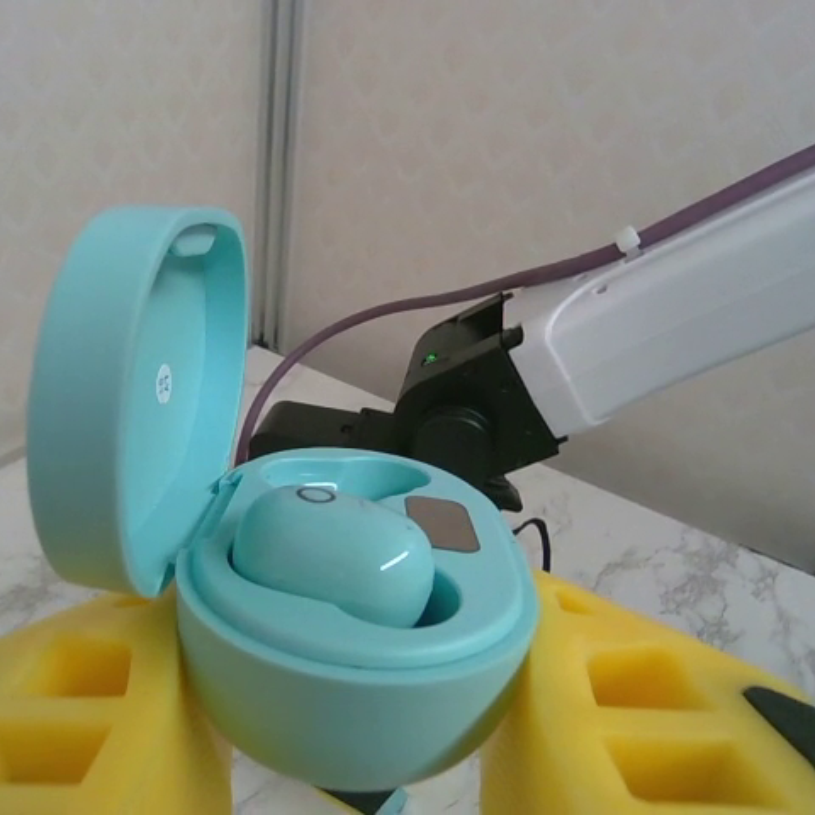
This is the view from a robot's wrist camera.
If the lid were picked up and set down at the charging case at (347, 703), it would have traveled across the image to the right.
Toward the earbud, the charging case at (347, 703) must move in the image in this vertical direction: up.
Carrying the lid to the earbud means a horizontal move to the right in the frame.
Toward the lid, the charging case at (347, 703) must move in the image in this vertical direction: up.
